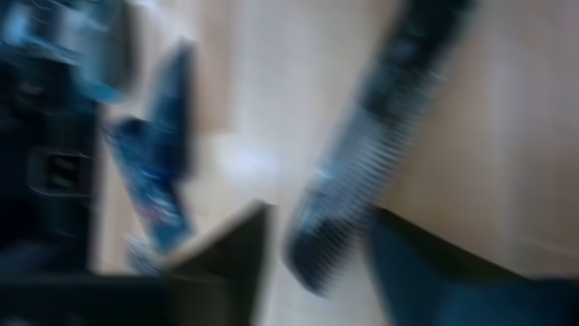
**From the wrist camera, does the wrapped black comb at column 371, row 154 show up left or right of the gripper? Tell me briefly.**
My answer: right.

